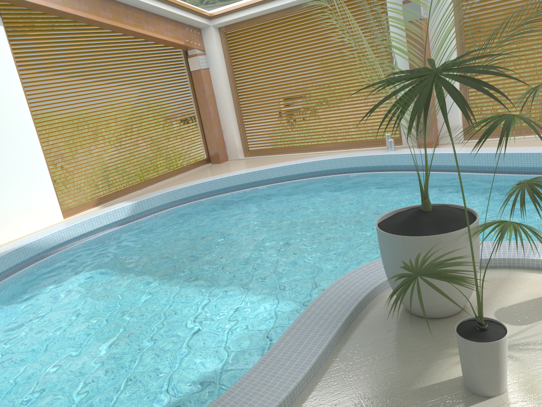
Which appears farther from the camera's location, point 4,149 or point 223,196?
point 223,196

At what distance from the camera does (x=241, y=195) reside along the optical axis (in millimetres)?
8763

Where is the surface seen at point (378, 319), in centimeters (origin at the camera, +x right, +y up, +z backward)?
(75, -81, -327)

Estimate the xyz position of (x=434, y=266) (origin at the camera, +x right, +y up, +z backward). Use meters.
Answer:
(0.77, -0.30, -2.21)

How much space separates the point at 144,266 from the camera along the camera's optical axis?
5.99 metres

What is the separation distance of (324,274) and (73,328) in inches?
100

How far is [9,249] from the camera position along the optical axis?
6730 mm

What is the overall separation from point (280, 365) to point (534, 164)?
17.7ft

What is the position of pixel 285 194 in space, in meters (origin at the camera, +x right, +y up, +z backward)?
(0.25, 0.16, -8.22)

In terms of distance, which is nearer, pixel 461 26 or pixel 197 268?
pixel 197 268

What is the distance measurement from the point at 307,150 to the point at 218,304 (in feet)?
20.8

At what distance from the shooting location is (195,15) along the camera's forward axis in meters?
10.0

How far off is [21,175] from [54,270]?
2.06m

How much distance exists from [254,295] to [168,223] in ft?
11.8

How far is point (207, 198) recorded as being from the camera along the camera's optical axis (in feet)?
29.6

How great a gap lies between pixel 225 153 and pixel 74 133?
645cm

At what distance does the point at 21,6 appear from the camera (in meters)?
7.57

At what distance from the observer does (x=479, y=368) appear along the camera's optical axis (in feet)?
7.67

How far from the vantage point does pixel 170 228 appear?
295 inches

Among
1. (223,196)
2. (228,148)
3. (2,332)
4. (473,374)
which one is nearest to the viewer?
(473,374)

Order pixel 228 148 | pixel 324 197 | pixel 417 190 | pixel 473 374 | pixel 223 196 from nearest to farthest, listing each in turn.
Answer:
pixel 473 374, pixel 417 190, pixel 324 197, pixel 223 196, pixel 228 148

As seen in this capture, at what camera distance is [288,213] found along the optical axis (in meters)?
7.06

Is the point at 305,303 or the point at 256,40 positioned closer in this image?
the point at 305,303
